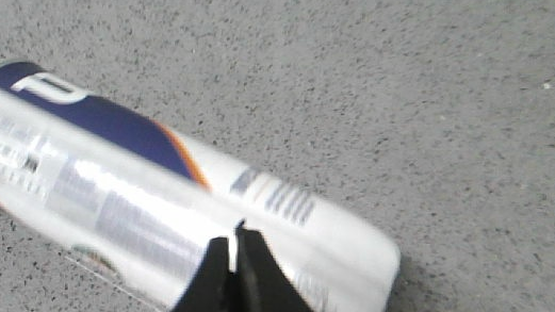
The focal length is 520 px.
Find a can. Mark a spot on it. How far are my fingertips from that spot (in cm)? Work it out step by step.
Where the fingertips would meet: at (240, 273), depth ≈ 11.7 cm
Can: at (131, 194), depth ≈ 18.4 cm
Forward = object depth - fingertip depth = 18.4 - 11.7 = 6.7 cm
Right of the fingertips ≈ -3.6 cm
Down from the fingertips ≈ -0.9 cm
Total distance = √(forward² + right² + down²) = √(6.7² + (-3.6)² + (-0.9)²) = 7.7 cm
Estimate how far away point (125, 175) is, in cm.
18.7
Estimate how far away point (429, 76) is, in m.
0.32
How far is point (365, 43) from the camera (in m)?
0.34
